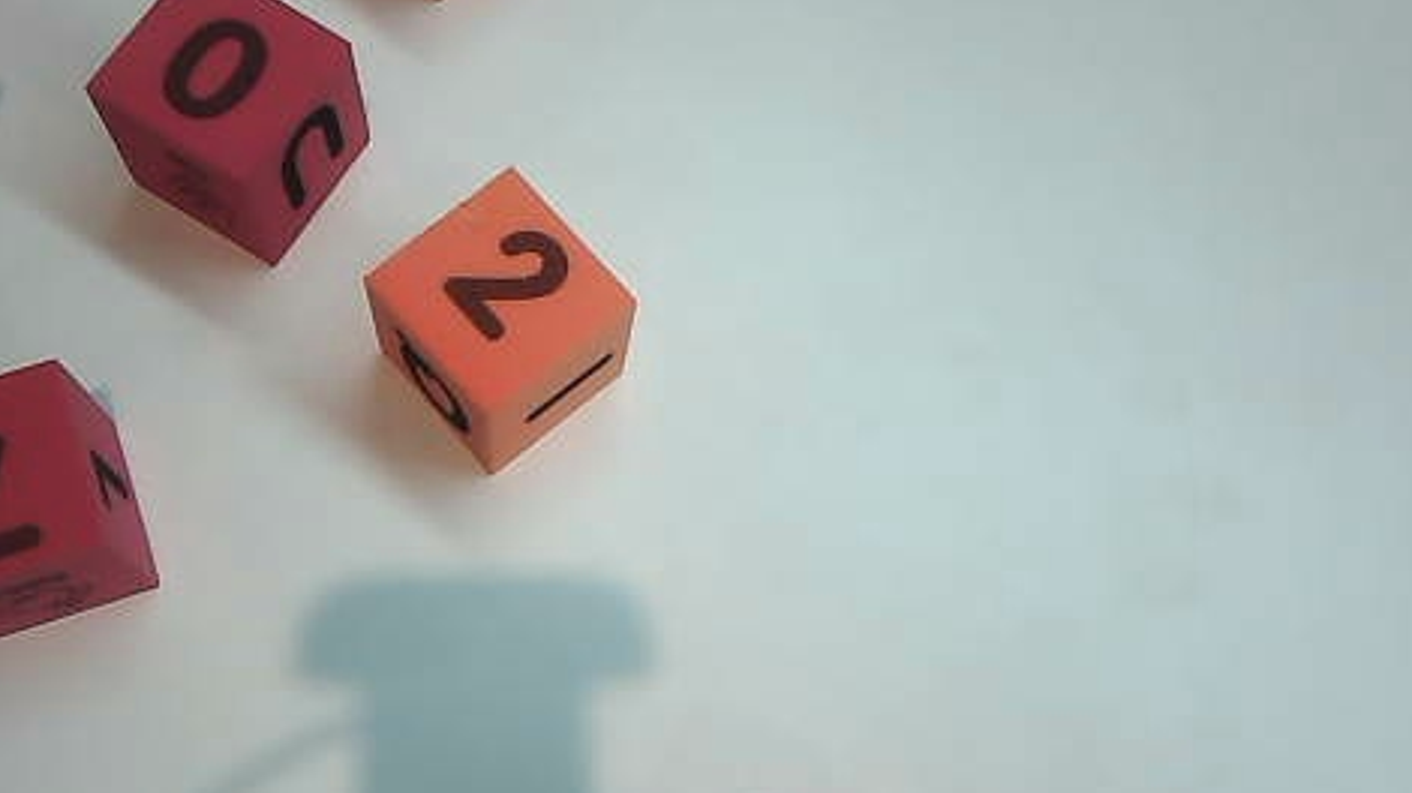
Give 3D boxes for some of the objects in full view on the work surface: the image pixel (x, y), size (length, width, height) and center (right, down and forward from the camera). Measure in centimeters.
1. orange cube: [500, 313], [5.5, 5.5, 5.1], [-5.6, -1.5, 37.2] cm

